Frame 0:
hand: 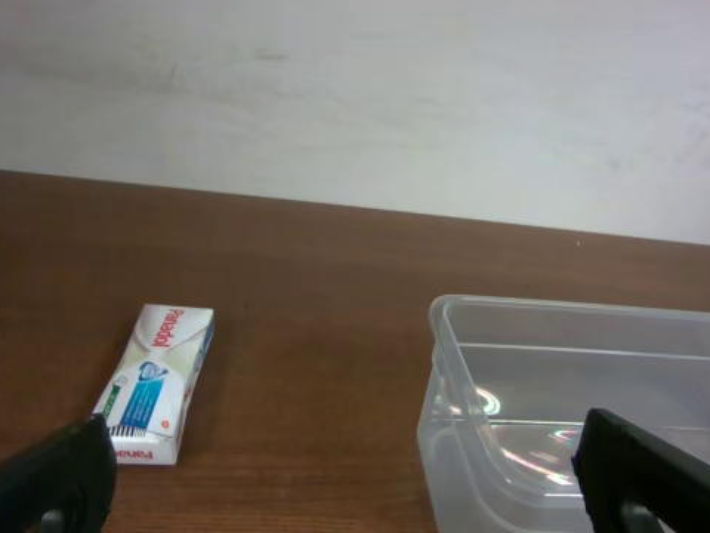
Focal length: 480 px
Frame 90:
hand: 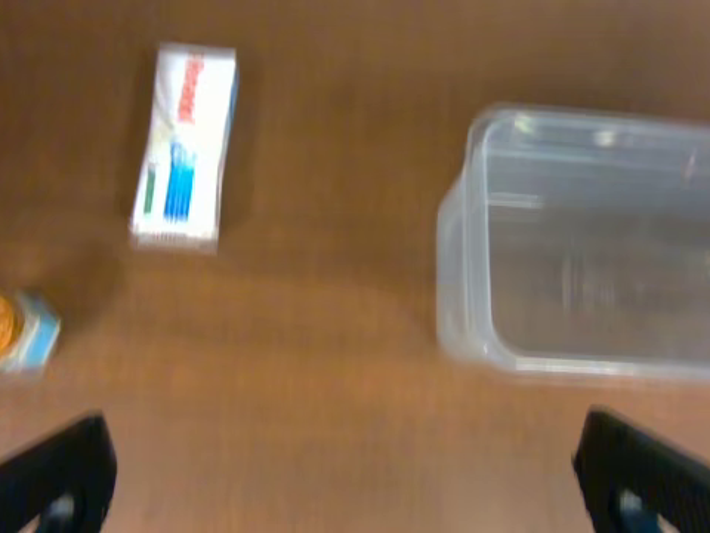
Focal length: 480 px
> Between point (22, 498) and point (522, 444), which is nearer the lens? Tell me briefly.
Going with point (22, 498).
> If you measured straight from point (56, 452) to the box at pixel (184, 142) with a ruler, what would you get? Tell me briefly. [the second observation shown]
About 24.8 centimetres, straight-line.
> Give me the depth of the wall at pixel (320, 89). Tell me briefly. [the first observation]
Looks like 57.4 centimetres.
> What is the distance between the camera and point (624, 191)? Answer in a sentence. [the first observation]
It's about 66.7 centimetres away.
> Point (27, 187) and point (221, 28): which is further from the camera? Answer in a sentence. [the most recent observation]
It's point (221, 28).
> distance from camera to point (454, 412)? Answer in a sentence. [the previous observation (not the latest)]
Point (454, 412) sits about 22.8 centimetres away.
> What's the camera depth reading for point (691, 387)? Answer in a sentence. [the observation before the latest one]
Its depth is about 33.8 centimetres.
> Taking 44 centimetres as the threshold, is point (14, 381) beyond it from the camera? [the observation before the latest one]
nope
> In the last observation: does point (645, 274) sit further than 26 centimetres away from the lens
yep
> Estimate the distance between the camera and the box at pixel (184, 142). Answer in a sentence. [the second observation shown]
Its depth is about 29.4 centimetres.
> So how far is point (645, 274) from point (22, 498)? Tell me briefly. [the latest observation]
Best guess: 38.5 centimetres.
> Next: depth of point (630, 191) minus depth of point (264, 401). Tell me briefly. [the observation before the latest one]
34.2 centimetres behind.
